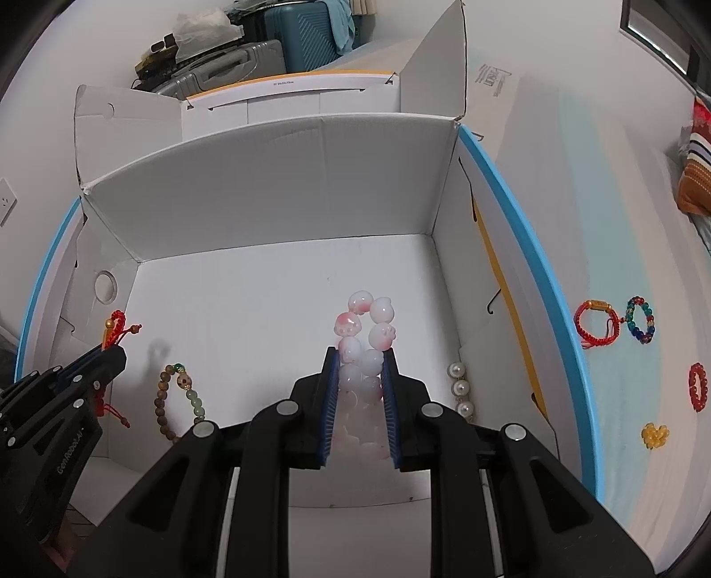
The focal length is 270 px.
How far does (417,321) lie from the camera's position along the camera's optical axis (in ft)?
0.69

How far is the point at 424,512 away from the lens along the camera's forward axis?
0.456ft

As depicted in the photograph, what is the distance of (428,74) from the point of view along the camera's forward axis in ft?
0.66

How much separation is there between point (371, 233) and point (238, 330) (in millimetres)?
144

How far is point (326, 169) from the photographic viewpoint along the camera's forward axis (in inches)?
7.29

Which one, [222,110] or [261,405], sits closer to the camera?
[261,405]

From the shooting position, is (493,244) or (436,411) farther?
(493,244)

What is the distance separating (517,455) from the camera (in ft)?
0.17

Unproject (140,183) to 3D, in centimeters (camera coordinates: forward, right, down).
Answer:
(16.0, -18.7, -8.9)

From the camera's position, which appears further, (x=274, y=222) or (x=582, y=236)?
(x=582, y=236)

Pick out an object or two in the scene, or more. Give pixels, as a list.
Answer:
- red cord bracelet (596, 322)
- red bead bracelet (698, 387)
- brown-and-green bead bracelet (177, 400)
- multicolour bead bracelet (640, 320)
- pink-and-white bead bracelet (365, 329)
- pearl strand (460, 389)

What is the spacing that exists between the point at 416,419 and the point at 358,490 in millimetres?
123

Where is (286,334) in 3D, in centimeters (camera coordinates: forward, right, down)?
(20.4, -5.9, 3.4)

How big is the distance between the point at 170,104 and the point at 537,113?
31.11 inches

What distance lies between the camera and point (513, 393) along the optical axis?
0.390 feet

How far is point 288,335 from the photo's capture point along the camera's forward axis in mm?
204

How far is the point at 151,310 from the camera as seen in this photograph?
21.3cm

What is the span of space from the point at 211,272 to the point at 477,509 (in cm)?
26.4
